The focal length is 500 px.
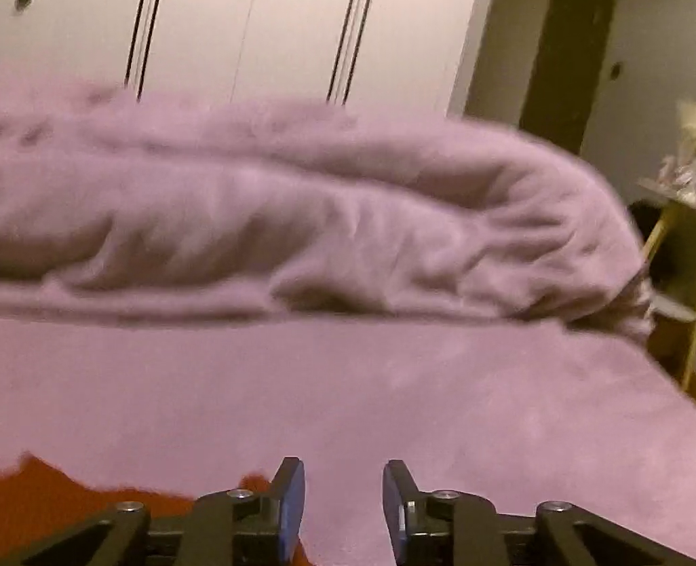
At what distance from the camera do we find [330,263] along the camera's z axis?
423 millimetres

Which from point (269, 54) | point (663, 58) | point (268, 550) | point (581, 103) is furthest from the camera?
point (581, 103)

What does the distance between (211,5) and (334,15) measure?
1.589 feet

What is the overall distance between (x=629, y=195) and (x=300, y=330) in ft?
8.214

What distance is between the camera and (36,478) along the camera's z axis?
0.174 m

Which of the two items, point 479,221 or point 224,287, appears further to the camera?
point 479,221

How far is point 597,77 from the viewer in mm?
2731

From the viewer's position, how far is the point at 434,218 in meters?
0.495

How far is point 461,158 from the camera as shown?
542mm

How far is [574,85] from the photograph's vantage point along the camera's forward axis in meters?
3.010

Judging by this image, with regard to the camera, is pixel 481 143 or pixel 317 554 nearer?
pixel 317 554

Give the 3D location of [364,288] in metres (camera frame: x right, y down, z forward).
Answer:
(0.014, 0.005, 0.428)

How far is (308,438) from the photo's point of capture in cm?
26.6

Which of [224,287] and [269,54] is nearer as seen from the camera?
[224,287]

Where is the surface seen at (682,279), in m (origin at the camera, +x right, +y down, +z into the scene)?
(1.421, -0.060, 1.823)

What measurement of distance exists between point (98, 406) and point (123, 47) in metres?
1.958

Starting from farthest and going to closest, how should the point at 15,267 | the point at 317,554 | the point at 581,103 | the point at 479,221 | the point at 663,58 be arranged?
the point at 581,103, the point at 663,58, the point at 479,221, the point at 15,267, the point at 317,554

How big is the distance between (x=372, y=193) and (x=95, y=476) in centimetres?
34.7

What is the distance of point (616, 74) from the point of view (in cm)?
253.8

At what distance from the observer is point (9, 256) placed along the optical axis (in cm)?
33.8

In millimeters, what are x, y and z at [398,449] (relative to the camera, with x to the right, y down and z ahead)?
(28, 90, 265)

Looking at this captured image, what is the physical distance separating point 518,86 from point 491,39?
0.436m

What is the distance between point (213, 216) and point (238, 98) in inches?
66.21
